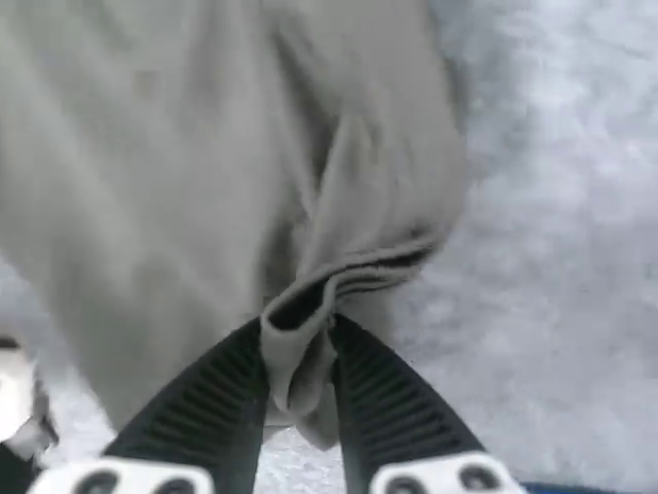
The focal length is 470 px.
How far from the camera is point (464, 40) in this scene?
0.413ft

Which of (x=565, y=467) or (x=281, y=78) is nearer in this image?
(x=281, y=78)

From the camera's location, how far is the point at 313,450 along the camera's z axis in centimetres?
22.1

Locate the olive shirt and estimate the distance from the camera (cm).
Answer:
(185, 175), 15.6 cm

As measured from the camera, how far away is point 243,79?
13.9cm

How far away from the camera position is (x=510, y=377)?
7.06 inches

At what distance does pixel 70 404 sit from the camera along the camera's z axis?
0.239 meters

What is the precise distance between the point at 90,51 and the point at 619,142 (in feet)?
0.525

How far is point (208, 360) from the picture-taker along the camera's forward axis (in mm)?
103

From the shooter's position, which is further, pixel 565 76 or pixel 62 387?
pixel 62 387

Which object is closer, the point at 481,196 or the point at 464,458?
the point at 464,458

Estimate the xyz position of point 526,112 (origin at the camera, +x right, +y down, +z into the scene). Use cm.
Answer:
(5.7, -3.7, 13.2)

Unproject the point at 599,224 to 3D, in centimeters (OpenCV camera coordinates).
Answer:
(8.5, -0.6, 14.4)

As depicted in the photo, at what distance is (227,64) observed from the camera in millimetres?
138

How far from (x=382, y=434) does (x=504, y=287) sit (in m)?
0.092

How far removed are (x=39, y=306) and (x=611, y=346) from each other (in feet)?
0.746

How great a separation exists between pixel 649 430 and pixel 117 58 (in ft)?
0.767

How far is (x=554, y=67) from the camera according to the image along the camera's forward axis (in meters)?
0.126
